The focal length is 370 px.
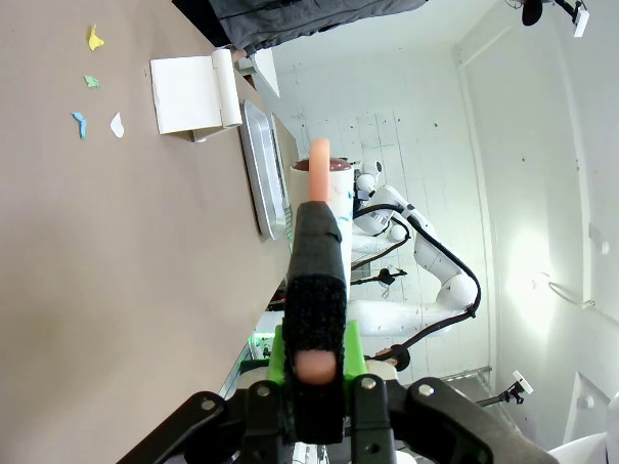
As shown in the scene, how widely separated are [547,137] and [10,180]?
10.427 ft

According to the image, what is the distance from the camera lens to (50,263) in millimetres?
220

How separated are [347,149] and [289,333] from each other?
14.653 feet

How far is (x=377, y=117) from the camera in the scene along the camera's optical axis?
4.32 meters

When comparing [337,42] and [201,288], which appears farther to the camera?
[337,42]

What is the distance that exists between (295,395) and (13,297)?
196 millimetres

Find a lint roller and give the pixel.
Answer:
(324,186)

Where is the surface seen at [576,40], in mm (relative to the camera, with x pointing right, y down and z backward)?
(1775, -1321, -1779)

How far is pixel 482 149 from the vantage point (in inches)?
151.69

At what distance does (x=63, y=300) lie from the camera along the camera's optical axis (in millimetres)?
227

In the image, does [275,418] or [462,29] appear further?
[462,29]

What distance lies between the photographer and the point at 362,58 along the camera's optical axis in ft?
14.05

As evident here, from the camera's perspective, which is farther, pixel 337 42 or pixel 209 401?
pixel 337 42

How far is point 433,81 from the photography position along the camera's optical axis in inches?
163.19

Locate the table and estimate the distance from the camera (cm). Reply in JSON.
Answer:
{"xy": [75, 253], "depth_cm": 25.0}

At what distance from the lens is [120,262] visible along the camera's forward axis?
314 mm

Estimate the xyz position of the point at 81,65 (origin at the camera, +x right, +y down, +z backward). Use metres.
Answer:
(-0.210, -0.157, -0.272)

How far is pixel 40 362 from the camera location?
18.8 cm

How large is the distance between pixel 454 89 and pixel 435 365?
350.0 centimetres
